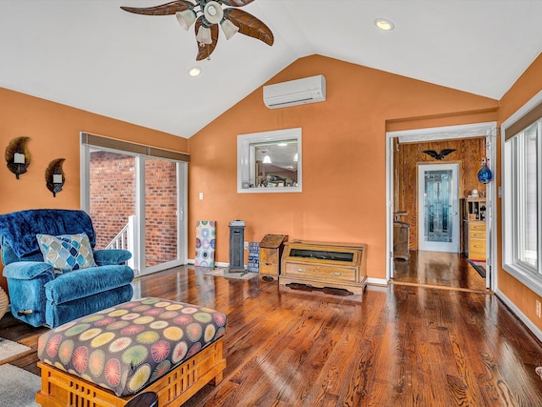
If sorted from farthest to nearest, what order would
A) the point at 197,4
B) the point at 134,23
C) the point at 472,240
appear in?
the point at 472,240, the point at 134,23, the point at 197,4

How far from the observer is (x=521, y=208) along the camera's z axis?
10.1 ft

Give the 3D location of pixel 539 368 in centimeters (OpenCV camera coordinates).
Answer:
(157, 96, 171)

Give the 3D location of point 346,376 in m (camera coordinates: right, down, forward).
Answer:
(0.50, 1.14, 1.96)

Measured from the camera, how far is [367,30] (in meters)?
3.05

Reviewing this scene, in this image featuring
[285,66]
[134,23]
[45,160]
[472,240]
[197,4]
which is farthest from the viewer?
[472,240]

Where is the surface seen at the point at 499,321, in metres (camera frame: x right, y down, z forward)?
(2.17, 1.12, 2.79)

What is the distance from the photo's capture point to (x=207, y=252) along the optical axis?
17.4ft

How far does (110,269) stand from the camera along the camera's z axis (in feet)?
9.86

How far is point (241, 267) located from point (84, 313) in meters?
2.41

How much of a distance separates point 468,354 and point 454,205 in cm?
547

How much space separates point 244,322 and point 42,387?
61.9 inches

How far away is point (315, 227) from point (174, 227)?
2.59 metres

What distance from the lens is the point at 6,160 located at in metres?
3.21

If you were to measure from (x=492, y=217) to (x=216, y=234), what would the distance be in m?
4.11

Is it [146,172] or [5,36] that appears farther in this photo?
[146,172]

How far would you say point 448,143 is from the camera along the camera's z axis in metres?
6.78

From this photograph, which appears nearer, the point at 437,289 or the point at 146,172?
the point at 437,289

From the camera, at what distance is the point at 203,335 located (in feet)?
5.71

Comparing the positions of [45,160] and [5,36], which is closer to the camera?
[5,36]

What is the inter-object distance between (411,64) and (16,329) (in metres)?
4.87

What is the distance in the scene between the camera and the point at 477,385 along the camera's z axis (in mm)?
1830

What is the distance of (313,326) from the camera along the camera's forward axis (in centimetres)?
276
